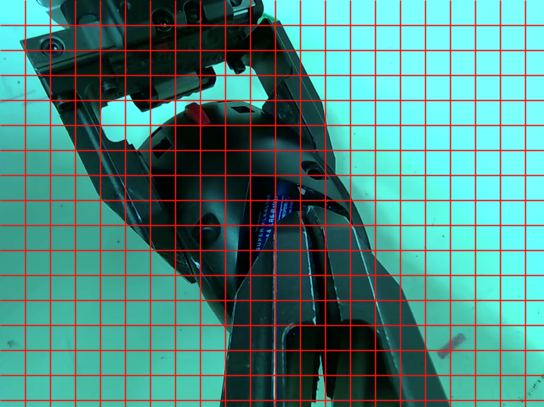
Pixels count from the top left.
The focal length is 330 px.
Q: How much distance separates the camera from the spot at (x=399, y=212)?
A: 13 centimetres
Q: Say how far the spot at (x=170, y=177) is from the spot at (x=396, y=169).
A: 10 centimetres
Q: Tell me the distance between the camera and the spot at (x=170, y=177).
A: 12 centimetres
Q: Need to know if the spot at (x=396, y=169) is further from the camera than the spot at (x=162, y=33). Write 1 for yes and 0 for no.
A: 1
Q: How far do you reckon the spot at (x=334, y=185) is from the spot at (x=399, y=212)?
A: 4 centimetres
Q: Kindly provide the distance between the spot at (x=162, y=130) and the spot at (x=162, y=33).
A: 4 centimetres
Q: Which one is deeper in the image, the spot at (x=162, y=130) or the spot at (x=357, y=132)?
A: The spot at (x=357, y=132)
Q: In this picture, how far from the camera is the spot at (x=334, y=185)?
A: 12 centimetres
